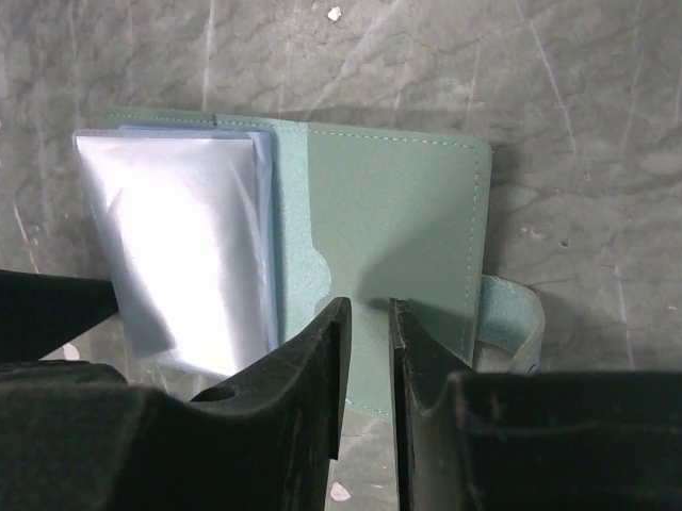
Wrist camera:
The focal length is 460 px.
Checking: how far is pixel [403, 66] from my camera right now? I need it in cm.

The depth is 13.3 centimetres.

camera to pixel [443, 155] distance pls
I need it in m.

0.132 metres or so.

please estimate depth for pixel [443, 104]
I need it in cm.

About 13.0 centimetres from the camera.

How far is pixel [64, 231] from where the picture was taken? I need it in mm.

It's 244 millimetres away.

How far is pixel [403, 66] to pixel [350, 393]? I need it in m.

roughly 0.116 metres

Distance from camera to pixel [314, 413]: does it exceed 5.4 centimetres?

yes

